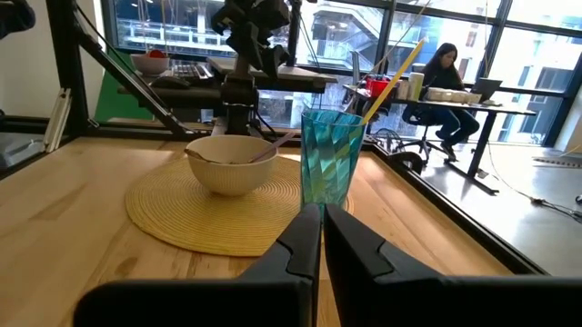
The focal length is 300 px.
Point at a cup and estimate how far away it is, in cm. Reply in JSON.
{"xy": [332, 128], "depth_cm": 34.0}
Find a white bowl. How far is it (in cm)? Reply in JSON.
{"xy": [150, 66], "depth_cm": 114.4}
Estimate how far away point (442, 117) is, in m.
2.93
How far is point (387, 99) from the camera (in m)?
2.23
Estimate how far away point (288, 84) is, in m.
1.14
